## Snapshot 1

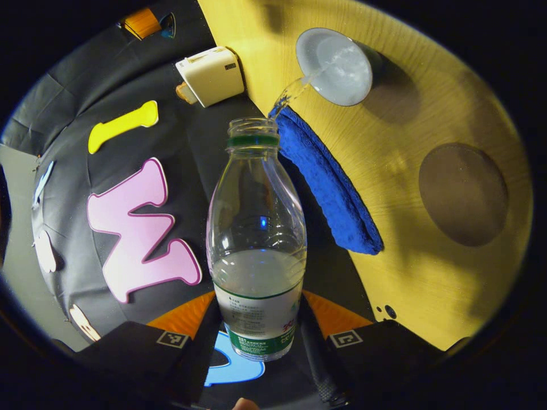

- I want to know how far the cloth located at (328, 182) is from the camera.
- 28.1 centimetres
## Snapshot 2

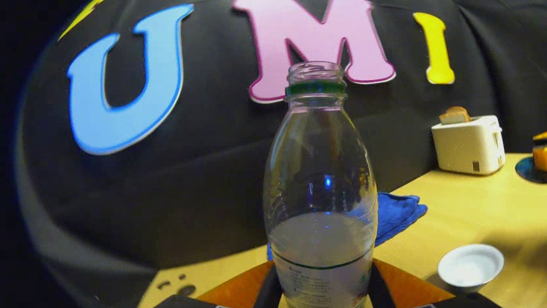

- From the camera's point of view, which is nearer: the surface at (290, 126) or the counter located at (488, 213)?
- the surface at (290, 126)
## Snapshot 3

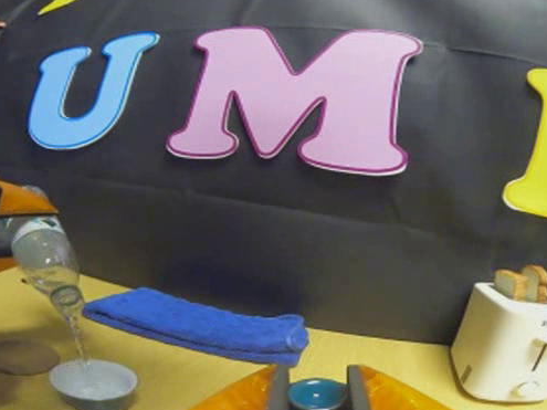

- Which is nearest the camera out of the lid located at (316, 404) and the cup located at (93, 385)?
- the lid
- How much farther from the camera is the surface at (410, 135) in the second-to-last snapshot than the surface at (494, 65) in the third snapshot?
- 8.8 centimetres
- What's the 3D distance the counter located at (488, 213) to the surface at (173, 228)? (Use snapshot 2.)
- 63.7 centimetres
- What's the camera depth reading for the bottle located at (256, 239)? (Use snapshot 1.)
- 8.8 centimetres
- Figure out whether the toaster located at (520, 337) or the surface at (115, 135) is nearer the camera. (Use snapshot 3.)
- the toaster located at (520, 337)
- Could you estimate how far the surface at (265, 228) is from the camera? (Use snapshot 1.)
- 8.8 centimetres
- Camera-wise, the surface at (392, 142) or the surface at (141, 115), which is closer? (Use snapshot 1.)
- the surface at (392, 142)
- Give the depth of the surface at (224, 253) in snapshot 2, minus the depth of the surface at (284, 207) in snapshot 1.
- 33.6 centimetres
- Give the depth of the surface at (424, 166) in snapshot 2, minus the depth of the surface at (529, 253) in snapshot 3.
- 11.7 centimetres
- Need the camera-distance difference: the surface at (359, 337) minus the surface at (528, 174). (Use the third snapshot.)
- 8.9 centimetres
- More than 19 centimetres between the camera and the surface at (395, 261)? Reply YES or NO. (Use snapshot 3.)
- YES
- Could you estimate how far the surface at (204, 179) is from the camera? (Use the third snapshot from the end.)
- 41.1 centimetres
